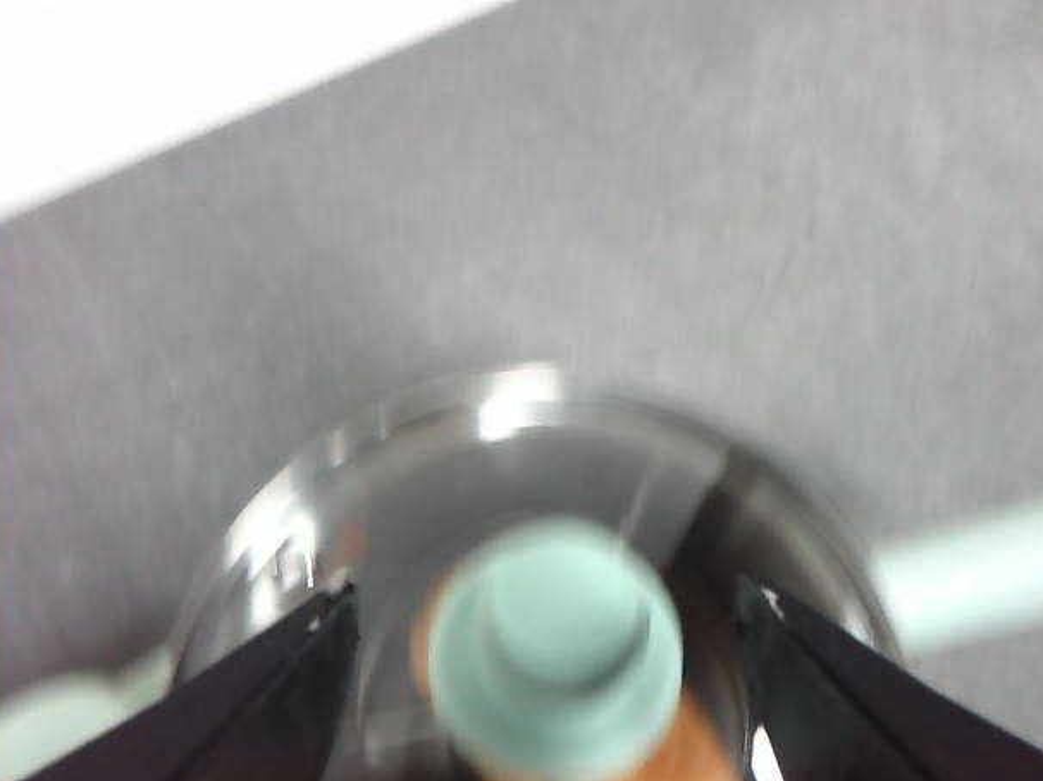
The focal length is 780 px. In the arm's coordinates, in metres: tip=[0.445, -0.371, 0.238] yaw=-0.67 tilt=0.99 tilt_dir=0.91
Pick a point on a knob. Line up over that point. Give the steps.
Knob: at (555, 651)
Going straight down, the gripper lands at: (557, 629)
Error right in the image ≈ 0.000 m
Error up in the image ≈ -0.003 m
Image right, in the arm's axes = (cos(yaw), sin(yaw)) = (cos(-0.67), sin(-0.67)) = (0.784, -0.621)
Image up, in the arm's axes = (-sin(yaw), cos(yaw)) = (0.621, 0.784)
Move = error right × image right + error up × image up = 0.000 × (0.784, -0.621) + (-0.003) × (0.621, 0.784) = (-0.002, -0.002) m
Target = tip + move = (0.445, -0.371) + (-0.002, -0.002) = (0.443, -0.373) m
Length of the move = √((-0.002)² + (-0.002)²) = 0.003 m
Lined up already (within 0.02 m)? 0.003 < 0.02, so yes
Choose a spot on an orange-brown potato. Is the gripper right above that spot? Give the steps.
Orange-brown potato: at (649, 780)
Going straight down, the gripper lands at: (557, 629)
Error right in the image ≈ 0.019 m
Error up in the image ≈ -0.011 m
Image right, in the arm's axes = (cos(yaw), sin(yaw)) = (cos(-0.67), sin(-0.67)) = (0.784, -0.621)
Image up, in the arm's axes = (-sin(yaw), cos(yaw)) = (0.621, 0.784)
Move = error right × image right + error up × image up = 0.019 × (0.784, -0.621) + (-0.011) × (0.621, 0.784) = (0.008, -0.020) m
Target = tip + move = (0.445, -0.371) + (0.008, -0.020) = (0.453, -0.391) m
Length of the move = √(0.008² + (-0.020)²) = 0.022 m
Lined up (within 0.02 m)? 0.022 ≥ 0.02, so no
